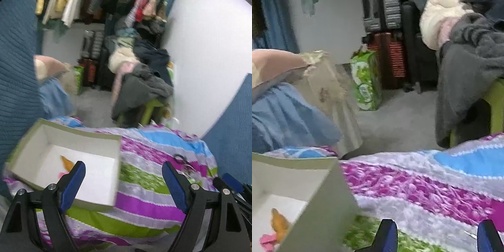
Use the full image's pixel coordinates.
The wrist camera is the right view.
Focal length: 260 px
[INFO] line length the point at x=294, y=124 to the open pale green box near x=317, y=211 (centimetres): 45.6
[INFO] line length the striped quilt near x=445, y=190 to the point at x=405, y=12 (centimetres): 138.3
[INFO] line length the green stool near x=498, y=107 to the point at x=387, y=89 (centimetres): 123.9
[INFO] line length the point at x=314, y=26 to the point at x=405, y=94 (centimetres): 129.1
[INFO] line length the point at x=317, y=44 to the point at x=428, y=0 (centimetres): 149.0
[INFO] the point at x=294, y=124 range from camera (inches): 28.1
